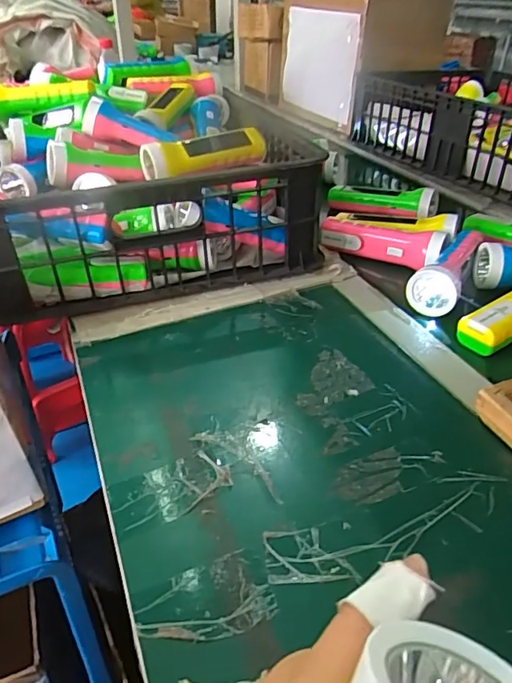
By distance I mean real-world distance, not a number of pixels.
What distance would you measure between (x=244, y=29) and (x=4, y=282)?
121.3 cm

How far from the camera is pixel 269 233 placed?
1.983ft

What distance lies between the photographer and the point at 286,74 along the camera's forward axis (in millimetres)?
1430

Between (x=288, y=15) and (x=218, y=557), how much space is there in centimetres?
128.6

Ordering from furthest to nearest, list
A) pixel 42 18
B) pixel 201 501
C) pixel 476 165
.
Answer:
pixel 42 18
pixel 476 165
pixel 201 501

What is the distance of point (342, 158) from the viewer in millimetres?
1129

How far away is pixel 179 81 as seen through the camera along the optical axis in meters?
0.863

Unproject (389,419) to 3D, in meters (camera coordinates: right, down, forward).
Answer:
(0.110, 0.064, 0.434)

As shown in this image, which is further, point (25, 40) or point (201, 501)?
point (25, 40)

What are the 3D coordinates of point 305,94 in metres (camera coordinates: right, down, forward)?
(0.137, -0.687, 1.466)

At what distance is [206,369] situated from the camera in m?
0.494

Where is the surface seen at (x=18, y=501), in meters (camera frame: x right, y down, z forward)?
(-0.257, 0.173, 0.571)

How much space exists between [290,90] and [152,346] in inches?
48.48

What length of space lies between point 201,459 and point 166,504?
0.045m

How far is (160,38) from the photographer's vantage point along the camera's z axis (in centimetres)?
248.0

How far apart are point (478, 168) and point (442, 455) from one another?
62.7cm

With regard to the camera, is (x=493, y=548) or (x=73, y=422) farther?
(x=73, y=422)

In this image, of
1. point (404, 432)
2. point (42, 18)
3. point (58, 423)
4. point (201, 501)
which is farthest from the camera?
point (42, 18)

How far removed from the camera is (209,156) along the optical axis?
66.4 centimetres

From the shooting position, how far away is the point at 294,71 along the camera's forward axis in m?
1.416

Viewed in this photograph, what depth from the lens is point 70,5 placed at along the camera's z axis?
1.580 m

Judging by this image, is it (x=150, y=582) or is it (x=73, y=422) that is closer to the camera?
(x=150, y=582)

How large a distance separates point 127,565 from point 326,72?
1.343 meters
